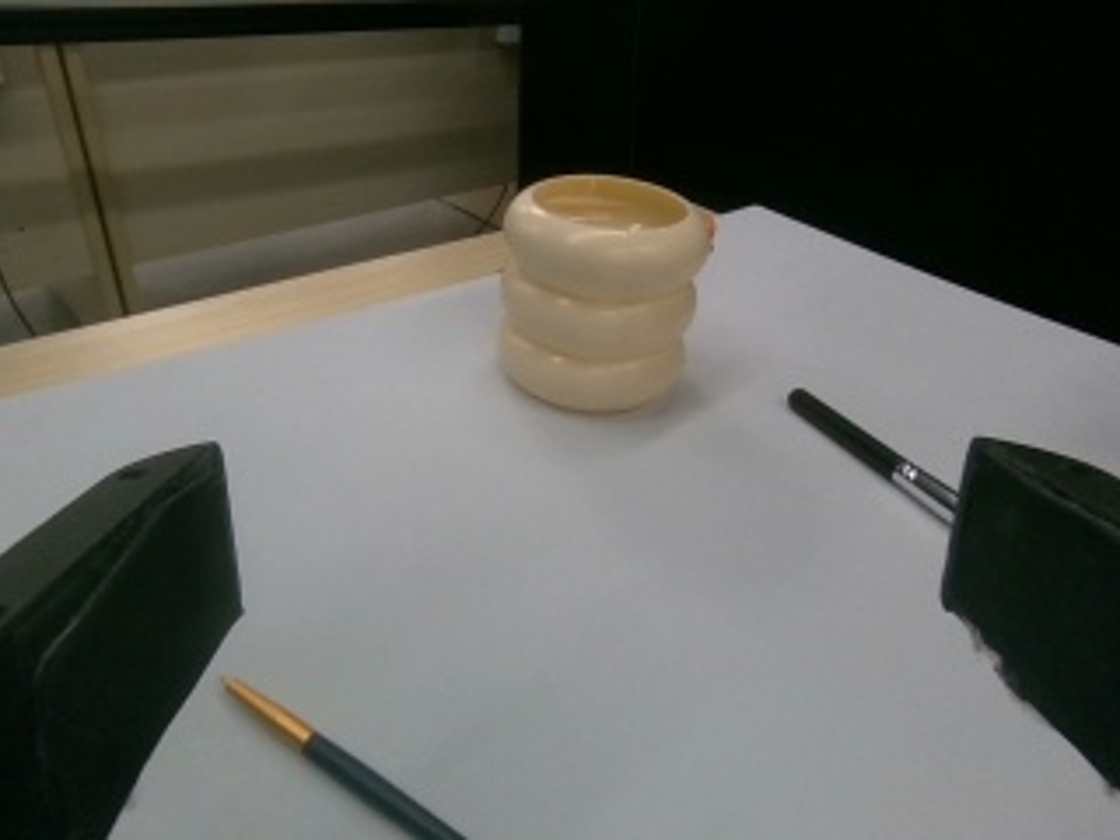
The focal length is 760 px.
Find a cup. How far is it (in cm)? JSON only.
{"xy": [610, 236], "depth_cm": 34.5}
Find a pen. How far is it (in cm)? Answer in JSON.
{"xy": [320, 750], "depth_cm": 23.1}
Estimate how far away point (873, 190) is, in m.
1.060
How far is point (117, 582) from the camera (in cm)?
6.8
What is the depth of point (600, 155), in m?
1.548
